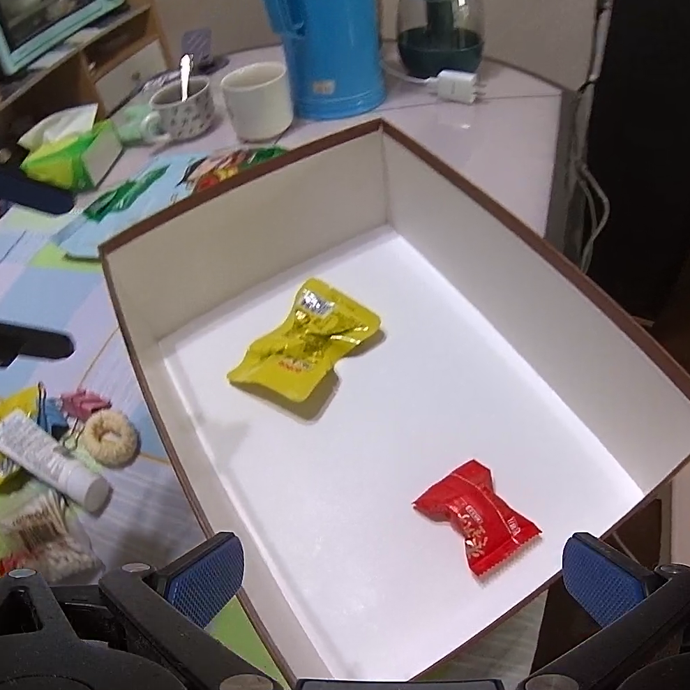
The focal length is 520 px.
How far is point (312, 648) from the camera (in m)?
0.295
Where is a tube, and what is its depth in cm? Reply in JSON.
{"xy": [48, 453], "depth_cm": 34.1}
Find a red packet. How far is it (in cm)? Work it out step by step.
Location: (477, 513)
Edges: (442, 478), (510, 557)
Size in the image = √((510 − 442)² + (557 − 478)²) = 104 px
True size ≈ 6.8 cm
Distance = focal length × true size ÷ size in the image = 520 × 6.8 ÷ 104 = 34.0 cm
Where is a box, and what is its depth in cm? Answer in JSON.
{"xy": [645, 342], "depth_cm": 26.3}
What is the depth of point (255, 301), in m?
0.434
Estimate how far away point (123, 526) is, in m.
0.339
